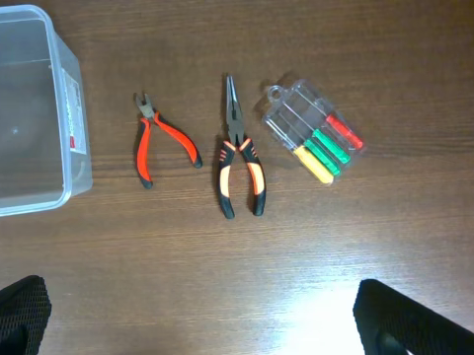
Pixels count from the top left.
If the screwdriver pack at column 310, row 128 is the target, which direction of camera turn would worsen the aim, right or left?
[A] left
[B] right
A

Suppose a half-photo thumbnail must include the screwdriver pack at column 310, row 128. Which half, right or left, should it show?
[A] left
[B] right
B

